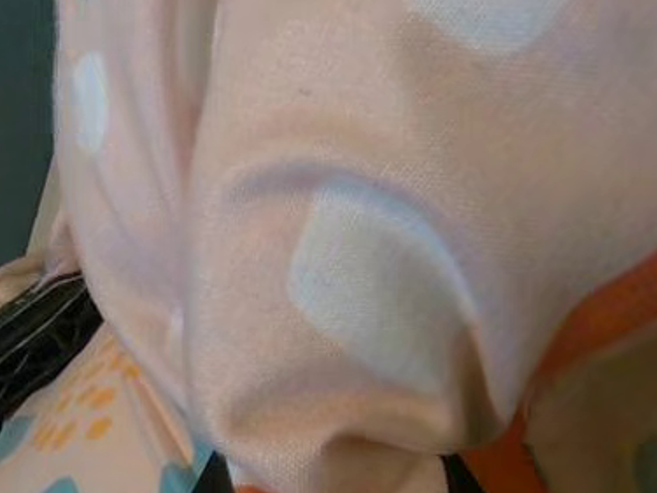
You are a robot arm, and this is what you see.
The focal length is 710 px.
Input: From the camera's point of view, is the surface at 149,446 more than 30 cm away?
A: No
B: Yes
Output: A
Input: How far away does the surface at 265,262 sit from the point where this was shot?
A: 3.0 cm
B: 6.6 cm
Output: B
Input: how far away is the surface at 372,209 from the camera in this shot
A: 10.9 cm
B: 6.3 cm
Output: B
